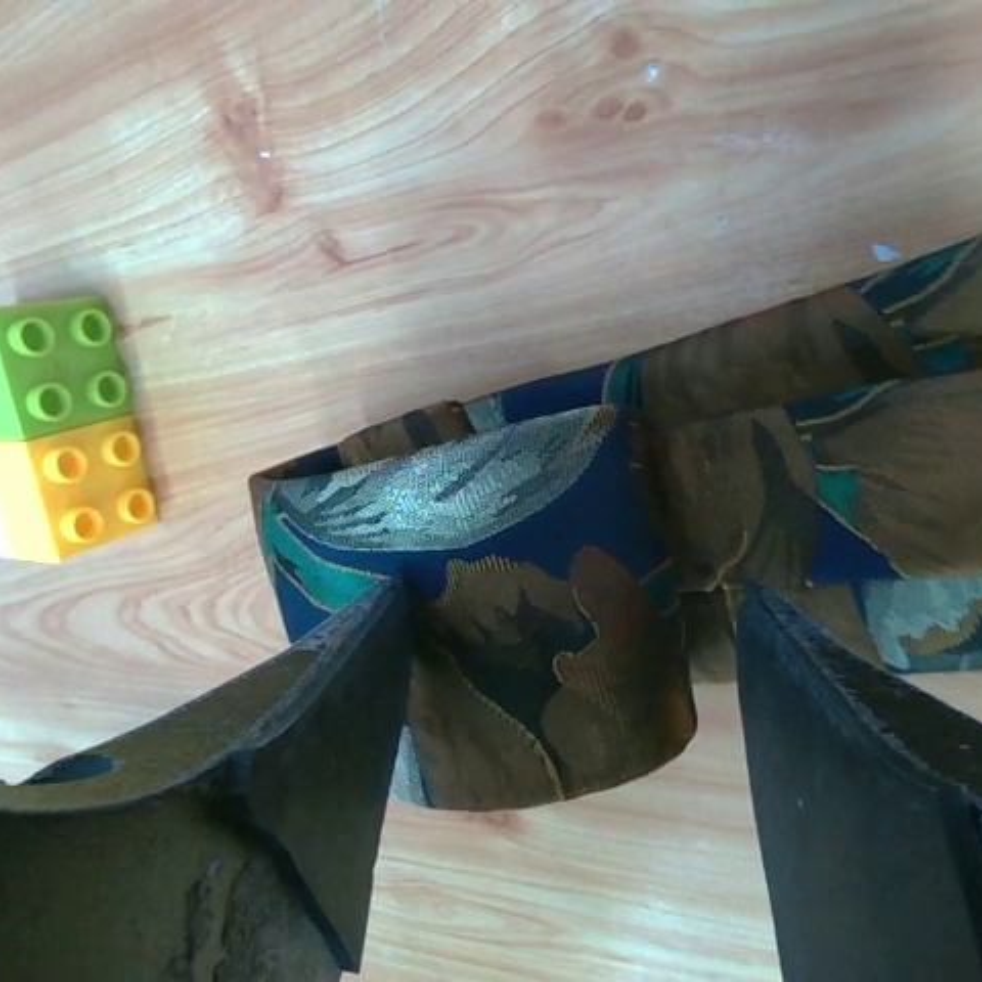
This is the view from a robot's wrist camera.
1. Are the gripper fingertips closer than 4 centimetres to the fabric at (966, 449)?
No.
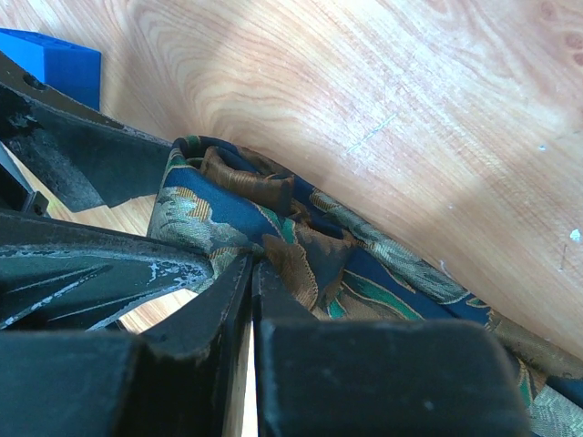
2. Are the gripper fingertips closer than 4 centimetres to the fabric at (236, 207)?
Yes.
